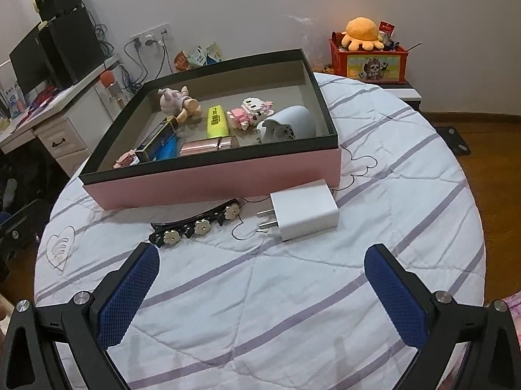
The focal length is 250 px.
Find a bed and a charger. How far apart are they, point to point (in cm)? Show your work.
Bed: at (304, 301), depth ≈ 15.8 cm
Charger: at (304, 210), depth ≈ 19.3 cm
Gap in the image plane ≈ 6.3 cm
Depth gap = 19.3 − 15.8 = 3.5 cm
Straight-line distance = √(gap in the image plane² + depth gap²) = √(6.3² + 3.5²) = 7.2 cm
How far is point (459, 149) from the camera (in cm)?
110.3
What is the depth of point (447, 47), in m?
0.932
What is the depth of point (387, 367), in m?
0.109
